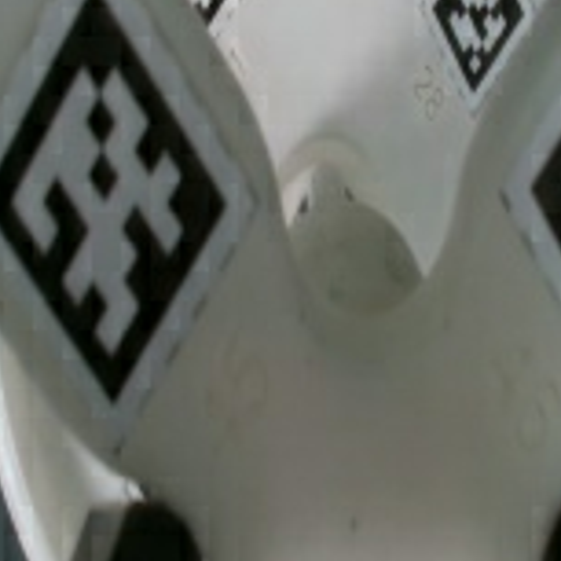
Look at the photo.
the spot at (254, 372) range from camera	0.069 m
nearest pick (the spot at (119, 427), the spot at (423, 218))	The spot at (119, 427)
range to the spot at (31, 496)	0.172 m
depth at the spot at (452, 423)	0.068 m
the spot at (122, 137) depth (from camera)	0.064 m
